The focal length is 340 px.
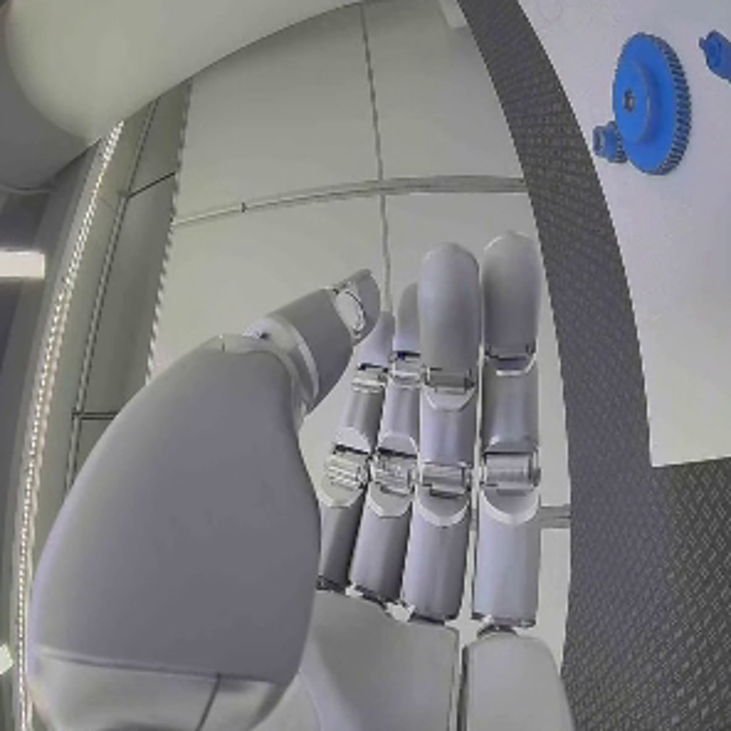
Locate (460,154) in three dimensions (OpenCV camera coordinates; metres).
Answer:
(0.381, -0.630, 1.190)

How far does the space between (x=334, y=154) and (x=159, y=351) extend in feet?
3.146

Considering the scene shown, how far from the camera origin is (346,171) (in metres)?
1.245

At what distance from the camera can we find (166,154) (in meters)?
1.771

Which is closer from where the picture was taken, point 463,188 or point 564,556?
point 564,556

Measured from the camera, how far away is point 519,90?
295 millimetres

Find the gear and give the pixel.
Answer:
[650,102]

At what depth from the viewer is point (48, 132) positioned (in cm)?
98.3

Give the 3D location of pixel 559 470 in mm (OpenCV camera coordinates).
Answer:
(599, 237, 940)

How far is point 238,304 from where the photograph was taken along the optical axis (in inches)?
48.31

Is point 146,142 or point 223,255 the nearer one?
point 223,255

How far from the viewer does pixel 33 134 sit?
942mm

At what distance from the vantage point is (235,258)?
4.163 ft

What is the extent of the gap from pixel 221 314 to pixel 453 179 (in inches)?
38.42

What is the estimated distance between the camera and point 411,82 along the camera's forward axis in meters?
1.270

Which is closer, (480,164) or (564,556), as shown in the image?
(564,556)

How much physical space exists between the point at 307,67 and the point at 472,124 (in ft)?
2.628

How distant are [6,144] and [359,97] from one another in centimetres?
174.9
